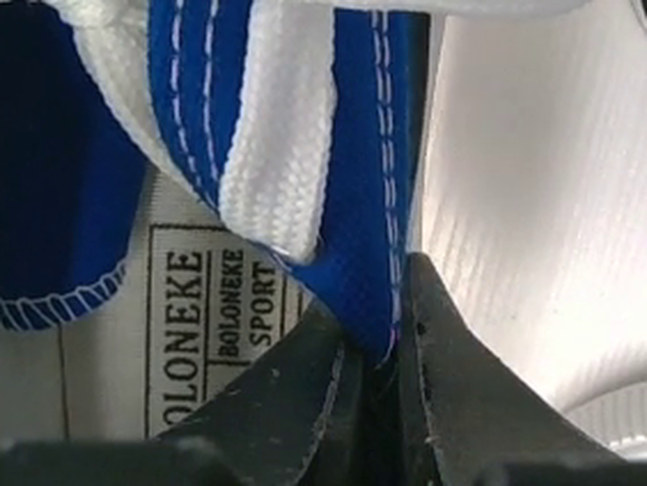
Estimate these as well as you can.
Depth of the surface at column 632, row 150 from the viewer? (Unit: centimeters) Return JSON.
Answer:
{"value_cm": 29.1}
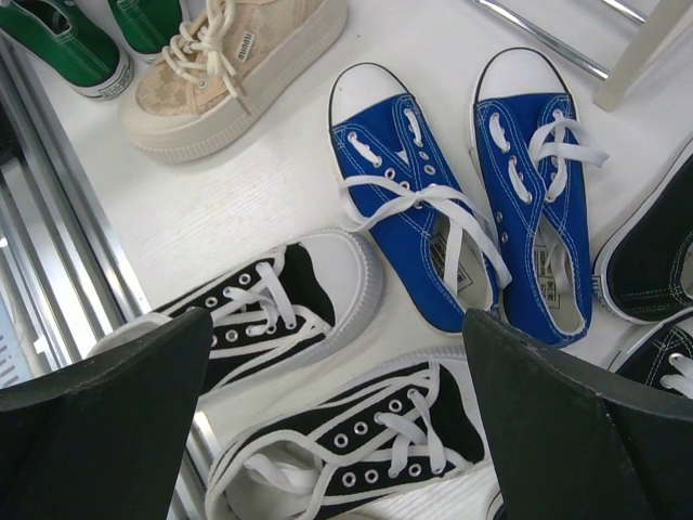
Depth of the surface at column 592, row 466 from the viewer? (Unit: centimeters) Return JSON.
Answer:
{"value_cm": 7.4}
